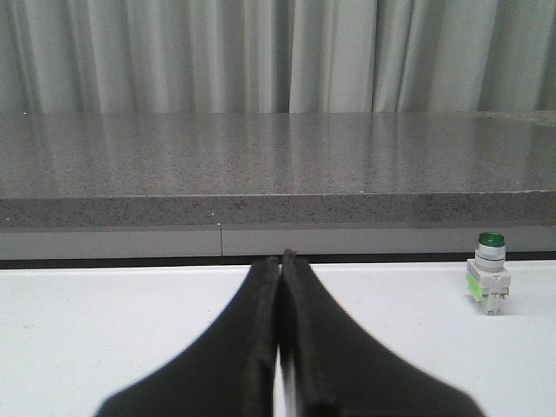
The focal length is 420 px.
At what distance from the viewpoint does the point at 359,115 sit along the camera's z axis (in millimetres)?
1088

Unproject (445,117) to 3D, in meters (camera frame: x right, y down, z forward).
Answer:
(0.406, -0.174, 1.045)

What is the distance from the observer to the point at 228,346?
0.250 feet

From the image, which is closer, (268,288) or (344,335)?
(344,335)

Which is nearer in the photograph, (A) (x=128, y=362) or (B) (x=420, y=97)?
(A) (x=128, y=362)

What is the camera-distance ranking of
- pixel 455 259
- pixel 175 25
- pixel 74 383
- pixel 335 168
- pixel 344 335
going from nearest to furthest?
pixel 344 335 → pixel 74 383 → pixel 455 259 → pixel 335 168 → pixel 175 25

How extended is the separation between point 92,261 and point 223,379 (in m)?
0.542

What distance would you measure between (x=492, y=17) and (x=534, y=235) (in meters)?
0.742

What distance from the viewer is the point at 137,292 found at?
48.9 centimetres

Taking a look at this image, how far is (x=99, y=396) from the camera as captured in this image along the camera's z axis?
347 millimetres

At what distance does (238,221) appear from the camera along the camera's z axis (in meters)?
0.524

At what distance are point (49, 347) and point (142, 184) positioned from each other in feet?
0.718

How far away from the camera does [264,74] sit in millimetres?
1090

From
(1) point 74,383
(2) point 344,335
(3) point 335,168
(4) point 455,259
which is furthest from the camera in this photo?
(3) point 335,168

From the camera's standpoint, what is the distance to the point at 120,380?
363mm

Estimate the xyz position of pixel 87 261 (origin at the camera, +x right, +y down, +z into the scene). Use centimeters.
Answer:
(-24.6, 9.2, 55.0)

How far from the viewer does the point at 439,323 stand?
0.430 metres

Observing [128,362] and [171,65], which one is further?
[171,65]

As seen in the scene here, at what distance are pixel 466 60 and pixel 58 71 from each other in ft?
3.439

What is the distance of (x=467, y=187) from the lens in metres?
0.533

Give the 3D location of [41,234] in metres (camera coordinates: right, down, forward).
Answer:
(-0.293, 0.057, 0.530)

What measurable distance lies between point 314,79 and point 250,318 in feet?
3.534

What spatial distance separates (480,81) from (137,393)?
4.056 ft
